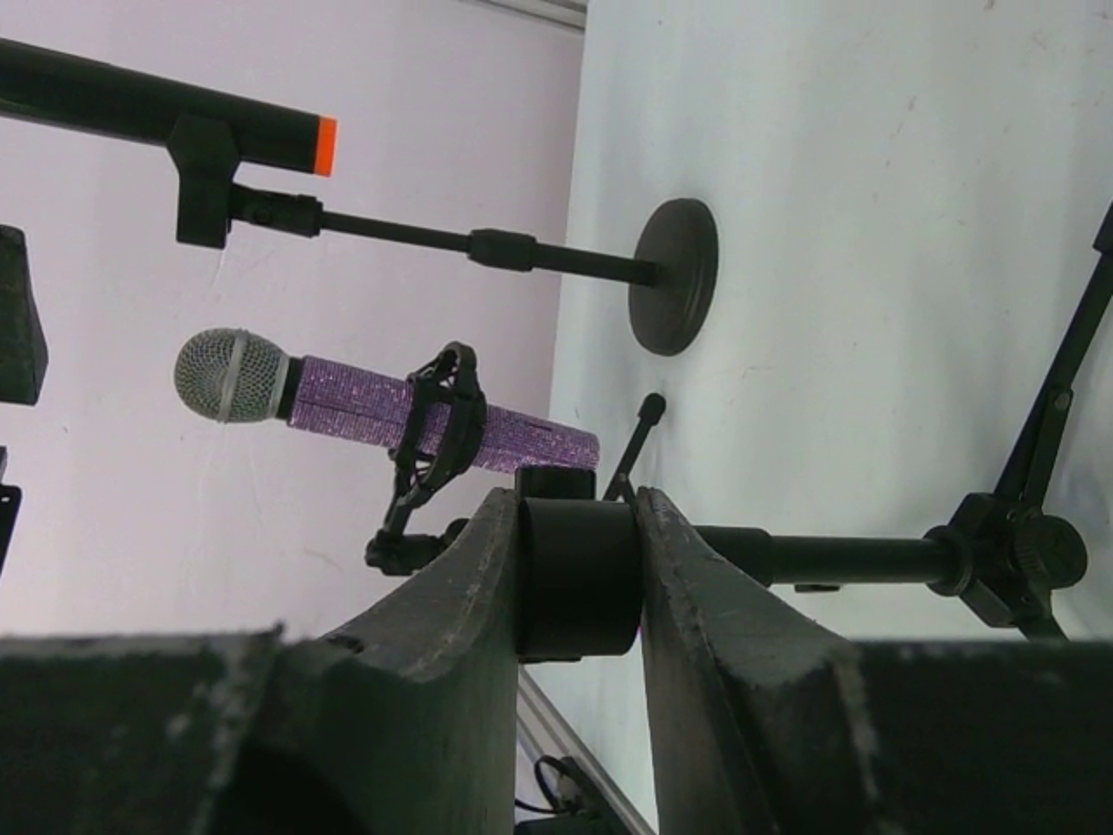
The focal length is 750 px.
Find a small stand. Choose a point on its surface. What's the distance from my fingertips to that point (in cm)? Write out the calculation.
Where the fingertips would meet: at (586, 507), depth ≈ 14.9 cm
Small stand: at (666, 273), depth ≈ 51.4 cm
Forward = object depth - fingertip depth = 51.4 - 14.9 = 36.5 cm
Right of the fingertips ≈ 5.4 cm
Down from the fingertips ≈ -11.8 cm
Straight-line distance = √(forward² + right² + down²) = √(36.5² + 5.4² + (-11.8)²) = 38.7 cm
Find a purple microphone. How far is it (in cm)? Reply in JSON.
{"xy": [242, 381], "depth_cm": 37.4}
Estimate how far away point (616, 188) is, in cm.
65.7
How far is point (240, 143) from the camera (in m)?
0.397
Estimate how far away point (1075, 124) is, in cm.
25.8
